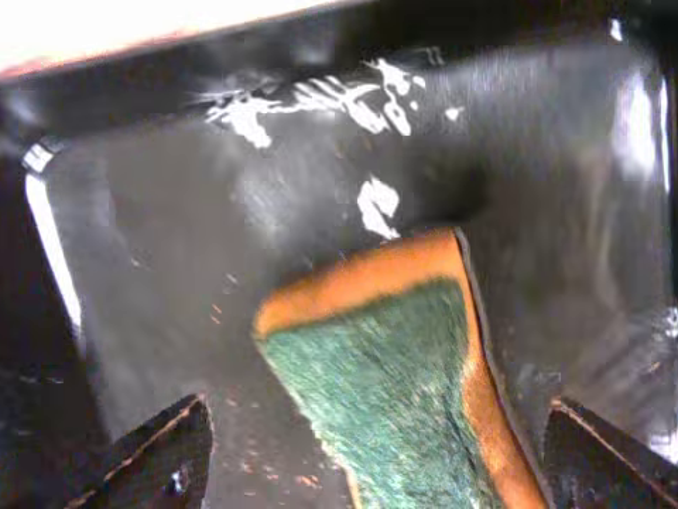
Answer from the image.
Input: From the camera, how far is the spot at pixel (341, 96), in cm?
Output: Close to 11.6 cm.
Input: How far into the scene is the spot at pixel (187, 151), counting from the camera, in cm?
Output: That's 12.7 cm.
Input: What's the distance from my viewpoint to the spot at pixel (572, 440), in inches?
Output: Estimated at 3.1 in.
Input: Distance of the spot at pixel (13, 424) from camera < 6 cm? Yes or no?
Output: No.
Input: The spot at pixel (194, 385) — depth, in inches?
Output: Estimated at 5.7 in.
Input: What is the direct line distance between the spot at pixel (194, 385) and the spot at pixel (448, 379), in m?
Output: Around 0.078 m, point to point.
